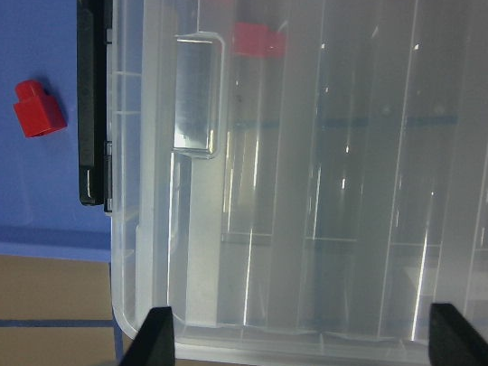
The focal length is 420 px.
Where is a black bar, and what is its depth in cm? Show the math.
Pixel: (90, 89)
Opposite edges: (78, 87), (105, 87)
Apparent size = 105 - 78 = 27 px
True size ≈ 2.1 cm
Depth = focal length · true size / apparent size = 420 · 2.1 / 27 = 32.7 cm
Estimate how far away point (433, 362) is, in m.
0.143
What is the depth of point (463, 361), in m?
0.119
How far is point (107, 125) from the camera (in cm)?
30.0
